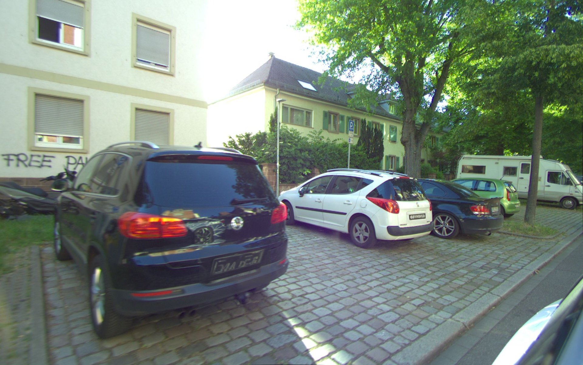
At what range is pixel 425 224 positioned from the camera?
235 inches

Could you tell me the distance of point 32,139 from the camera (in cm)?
889

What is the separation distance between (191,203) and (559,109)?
25.2 meters

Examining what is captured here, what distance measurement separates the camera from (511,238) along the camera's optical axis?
296 inches

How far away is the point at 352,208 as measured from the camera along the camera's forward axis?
6.17 metres

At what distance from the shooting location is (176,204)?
2350mm

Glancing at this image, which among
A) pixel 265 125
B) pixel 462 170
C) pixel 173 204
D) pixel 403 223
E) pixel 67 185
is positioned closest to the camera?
pixel 173 204

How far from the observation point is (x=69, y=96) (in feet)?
31.1

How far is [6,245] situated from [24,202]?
2.68 m

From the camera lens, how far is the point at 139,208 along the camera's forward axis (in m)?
2.31

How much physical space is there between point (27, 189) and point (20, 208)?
16.6 inches

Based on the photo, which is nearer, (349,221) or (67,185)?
(67,185)

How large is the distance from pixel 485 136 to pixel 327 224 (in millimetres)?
24303

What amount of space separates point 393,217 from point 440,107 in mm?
13390

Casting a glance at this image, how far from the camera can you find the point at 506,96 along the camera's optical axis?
987 cm

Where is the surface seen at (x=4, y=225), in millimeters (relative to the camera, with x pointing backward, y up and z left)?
(-6152, -915, 5777)

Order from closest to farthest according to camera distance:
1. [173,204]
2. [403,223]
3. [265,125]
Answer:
[173,204] → [403,223] → [265,125]

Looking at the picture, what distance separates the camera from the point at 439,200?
743 centimetres

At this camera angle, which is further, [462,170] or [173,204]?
[462,170]

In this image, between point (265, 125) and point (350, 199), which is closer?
point (350, 199)

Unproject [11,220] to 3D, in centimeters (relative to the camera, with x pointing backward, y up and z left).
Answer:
(-657, -86, 601)

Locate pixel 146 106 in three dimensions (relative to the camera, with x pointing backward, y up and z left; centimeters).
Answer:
(-1087, 250, 508)

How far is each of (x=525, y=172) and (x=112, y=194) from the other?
22.3 meters
